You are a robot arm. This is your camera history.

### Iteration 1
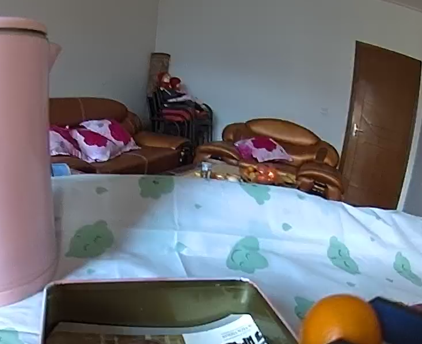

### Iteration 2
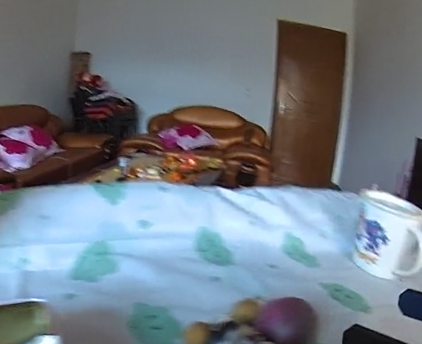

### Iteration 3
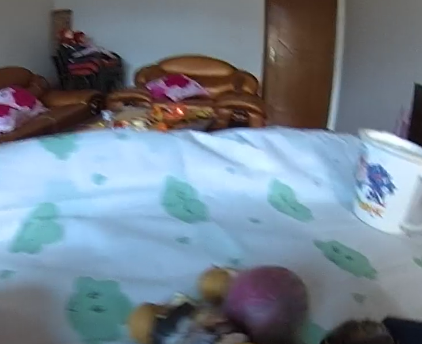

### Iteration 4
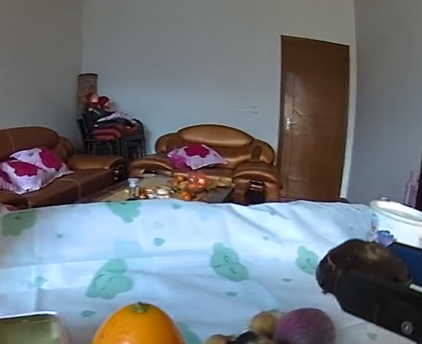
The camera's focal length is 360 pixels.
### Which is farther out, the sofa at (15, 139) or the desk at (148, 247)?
The sofa is further.

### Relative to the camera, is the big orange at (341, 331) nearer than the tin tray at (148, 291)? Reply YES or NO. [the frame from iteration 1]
YES

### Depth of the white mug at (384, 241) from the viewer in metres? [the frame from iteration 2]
It's about 0.41 meters away.

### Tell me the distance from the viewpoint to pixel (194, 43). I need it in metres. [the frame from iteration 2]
Pixel (194, 43) sits about 4.27 meters away.

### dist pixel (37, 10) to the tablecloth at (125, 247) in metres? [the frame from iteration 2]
My estimate is 4.16 meters.

